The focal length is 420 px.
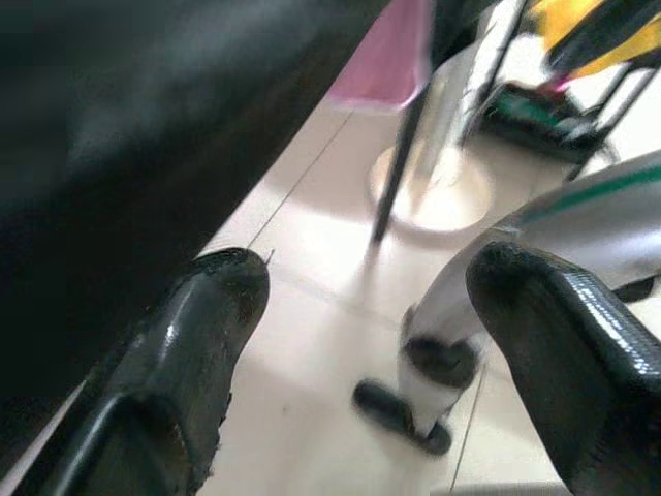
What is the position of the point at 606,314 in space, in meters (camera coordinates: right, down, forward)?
(0.042, 0.011, 0.065)

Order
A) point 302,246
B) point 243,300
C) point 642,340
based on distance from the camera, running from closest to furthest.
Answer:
point 642,340 < point 243,300 < point 302,246

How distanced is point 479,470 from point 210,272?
833mm

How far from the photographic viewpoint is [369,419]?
77.6 cm

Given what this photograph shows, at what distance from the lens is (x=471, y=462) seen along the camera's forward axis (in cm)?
76.1

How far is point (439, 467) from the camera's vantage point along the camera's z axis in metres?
0.729

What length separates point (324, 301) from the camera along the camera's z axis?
90.3 centimetres

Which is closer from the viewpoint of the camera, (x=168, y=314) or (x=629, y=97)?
(x=168, y=314)

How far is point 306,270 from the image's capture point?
937 millimetres

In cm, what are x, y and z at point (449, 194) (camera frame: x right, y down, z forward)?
(28.5, -12.8, 103.9)

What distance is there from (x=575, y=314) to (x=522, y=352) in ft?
0.062

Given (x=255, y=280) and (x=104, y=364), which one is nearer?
(x=104, y=364)

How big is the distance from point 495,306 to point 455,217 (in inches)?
37.18

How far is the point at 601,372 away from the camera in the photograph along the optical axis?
0.061 metres

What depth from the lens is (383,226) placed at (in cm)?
95.2

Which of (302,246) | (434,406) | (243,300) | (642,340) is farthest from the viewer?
(302,246)

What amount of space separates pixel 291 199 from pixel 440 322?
673 millimetres

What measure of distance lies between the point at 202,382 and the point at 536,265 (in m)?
0.064

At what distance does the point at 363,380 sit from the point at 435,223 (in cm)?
40.3

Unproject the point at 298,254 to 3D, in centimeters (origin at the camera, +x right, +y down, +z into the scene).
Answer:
(-8.1, 1.8, 95.6)

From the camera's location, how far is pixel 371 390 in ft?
2.597

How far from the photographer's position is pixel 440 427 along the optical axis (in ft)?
2.476

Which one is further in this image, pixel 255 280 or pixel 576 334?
pixel 255 280
